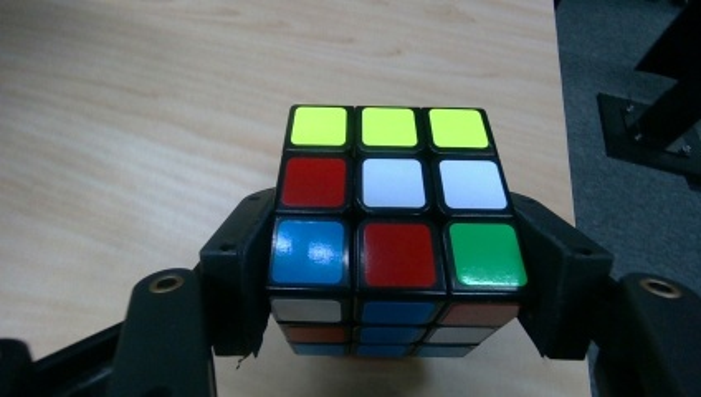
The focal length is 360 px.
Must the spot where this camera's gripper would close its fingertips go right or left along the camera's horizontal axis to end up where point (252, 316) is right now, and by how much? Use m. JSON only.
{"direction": "left", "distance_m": 0.029}

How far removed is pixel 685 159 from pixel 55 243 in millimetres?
1474

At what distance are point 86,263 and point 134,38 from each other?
0.506 ft

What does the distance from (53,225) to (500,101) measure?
0.775 ft

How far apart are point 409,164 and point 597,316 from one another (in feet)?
0.16

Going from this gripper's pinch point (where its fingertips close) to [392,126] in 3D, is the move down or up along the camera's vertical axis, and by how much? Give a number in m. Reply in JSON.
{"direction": "up", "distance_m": 0.025}

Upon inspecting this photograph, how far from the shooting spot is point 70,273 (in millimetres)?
139

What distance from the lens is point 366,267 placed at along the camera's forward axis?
0.235ft

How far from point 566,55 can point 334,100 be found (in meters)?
1.52

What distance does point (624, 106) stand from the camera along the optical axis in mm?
1203

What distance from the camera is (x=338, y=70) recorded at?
0.729 ft

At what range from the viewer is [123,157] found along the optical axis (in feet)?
0.56

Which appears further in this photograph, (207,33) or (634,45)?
(634,45)

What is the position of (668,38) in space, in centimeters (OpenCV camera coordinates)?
(88.9, -44.4, 99.7)

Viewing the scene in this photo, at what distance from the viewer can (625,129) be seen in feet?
3.73

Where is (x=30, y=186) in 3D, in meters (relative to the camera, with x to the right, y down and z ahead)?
(-0.142, -0.005, 0.159)

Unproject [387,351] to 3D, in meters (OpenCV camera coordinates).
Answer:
(0.010, 0.042, 0.099)

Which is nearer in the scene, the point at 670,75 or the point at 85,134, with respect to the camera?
the point at 85,134

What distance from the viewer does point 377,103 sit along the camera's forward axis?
0.683ft

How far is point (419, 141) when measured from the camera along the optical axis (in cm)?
9.0

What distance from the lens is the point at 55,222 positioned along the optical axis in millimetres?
150

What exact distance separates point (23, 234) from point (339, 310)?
0.15 meters

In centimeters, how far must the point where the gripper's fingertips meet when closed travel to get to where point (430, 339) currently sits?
3.8

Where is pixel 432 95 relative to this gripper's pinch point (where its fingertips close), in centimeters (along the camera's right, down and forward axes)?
(4.1, -6.8, 10.3)

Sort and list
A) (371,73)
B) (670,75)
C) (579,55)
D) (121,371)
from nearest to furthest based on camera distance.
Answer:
(121,371), (371,73), (670,75), (579,55)

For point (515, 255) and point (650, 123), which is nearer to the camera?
point (515, 255)

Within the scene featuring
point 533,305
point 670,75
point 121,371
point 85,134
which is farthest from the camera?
point 670,75
